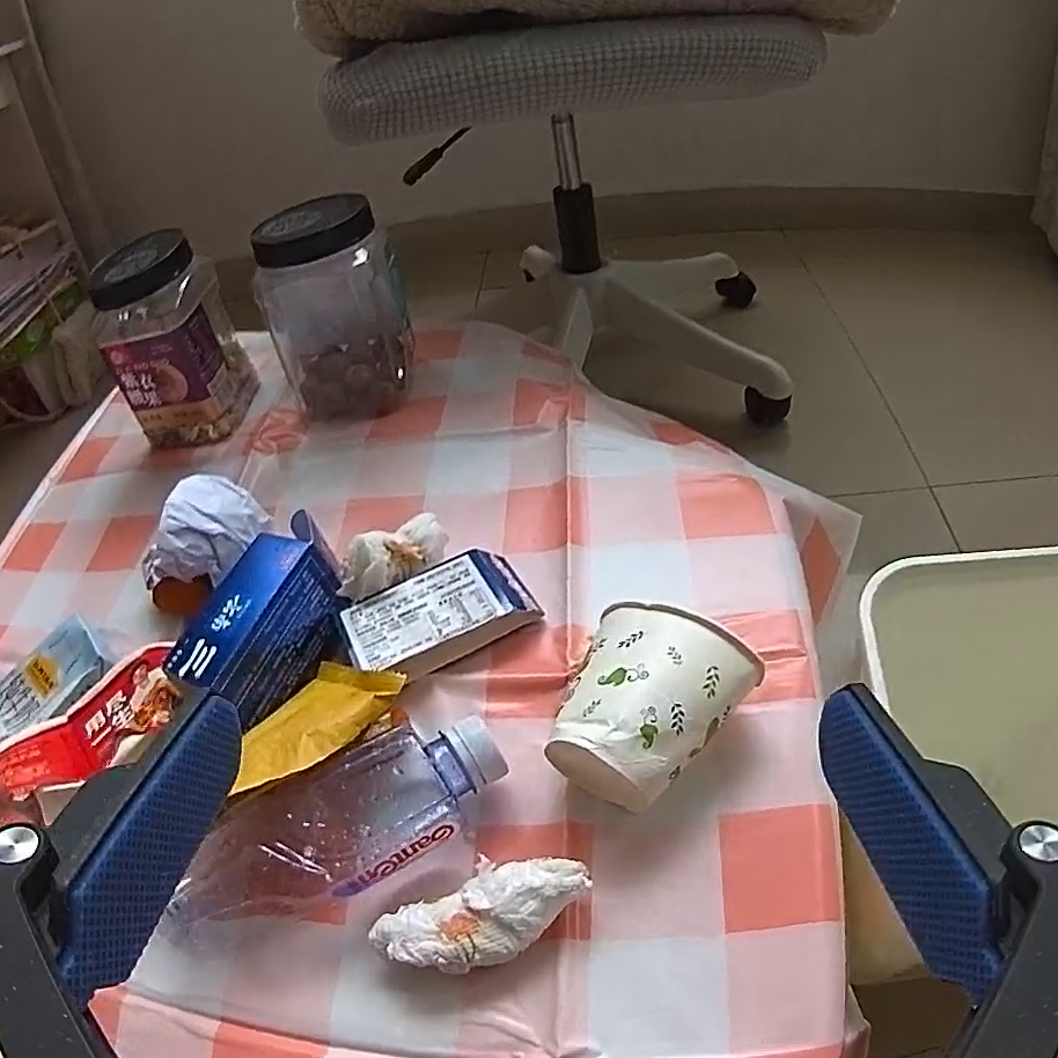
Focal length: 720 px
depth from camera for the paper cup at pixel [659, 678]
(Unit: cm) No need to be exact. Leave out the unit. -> 29
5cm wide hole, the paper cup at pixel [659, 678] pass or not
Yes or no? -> no
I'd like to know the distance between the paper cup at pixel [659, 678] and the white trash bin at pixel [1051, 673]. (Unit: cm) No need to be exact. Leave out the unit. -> 32
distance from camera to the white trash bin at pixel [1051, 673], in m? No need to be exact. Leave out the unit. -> 0.39
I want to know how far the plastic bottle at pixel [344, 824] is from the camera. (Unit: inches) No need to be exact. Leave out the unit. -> 11
